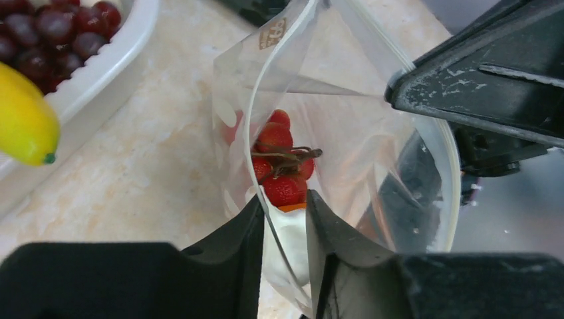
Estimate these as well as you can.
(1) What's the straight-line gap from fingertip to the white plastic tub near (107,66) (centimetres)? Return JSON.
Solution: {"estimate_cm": 14.9}
